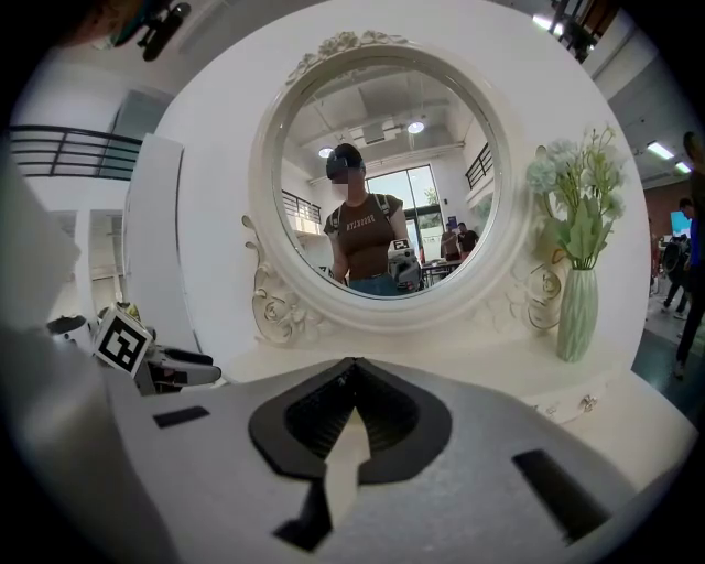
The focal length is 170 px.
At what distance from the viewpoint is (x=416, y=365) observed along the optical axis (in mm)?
240

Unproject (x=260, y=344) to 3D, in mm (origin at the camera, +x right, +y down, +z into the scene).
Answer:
(-244, 175, 381)

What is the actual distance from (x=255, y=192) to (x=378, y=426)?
0.428m

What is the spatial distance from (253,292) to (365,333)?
0.907 ft

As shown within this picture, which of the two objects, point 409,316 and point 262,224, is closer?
point 409,316

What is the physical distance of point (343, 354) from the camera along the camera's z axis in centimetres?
30.7

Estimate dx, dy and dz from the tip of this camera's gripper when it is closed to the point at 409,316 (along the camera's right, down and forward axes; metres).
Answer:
(0.092, 0.009, 0.139)

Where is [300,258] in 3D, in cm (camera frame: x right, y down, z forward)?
(-10.9, -3.7, 32.4)

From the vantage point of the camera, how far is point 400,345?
27.0 centimetres

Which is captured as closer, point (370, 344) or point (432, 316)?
point (432, 316)

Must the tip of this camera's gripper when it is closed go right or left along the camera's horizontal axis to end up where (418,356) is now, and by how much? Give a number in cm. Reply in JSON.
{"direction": "right", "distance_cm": 11.6}

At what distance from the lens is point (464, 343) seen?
23.6cm

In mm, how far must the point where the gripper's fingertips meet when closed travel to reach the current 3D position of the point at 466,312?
219

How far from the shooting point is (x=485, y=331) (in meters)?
0.223

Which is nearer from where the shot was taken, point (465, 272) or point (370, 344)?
point (465, 272)

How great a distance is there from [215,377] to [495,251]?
1.556 ft

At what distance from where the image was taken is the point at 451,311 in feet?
0.737

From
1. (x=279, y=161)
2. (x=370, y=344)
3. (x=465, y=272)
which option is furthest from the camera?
(x=279, y=161)

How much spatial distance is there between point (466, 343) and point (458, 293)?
0.093 meters

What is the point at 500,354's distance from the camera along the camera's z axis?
20.0 cm

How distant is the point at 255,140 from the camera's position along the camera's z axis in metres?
0.296

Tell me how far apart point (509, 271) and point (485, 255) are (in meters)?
0.049

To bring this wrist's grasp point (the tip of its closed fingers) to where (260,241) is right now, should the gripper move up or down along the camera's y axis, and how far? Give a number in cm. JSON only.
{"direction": "up", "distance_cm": 12.8}

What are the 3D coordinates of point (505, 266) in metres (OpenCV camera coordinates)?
(0.217, -0.016, 0.191)

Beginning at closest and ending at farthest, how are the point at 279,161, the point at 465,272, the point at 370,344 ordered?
the point at 465,272 < the point at 370,344 < the point at 279,161

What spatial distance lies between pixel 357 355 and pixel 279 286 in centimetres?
21.1

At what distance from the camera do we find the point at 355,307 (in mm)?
273
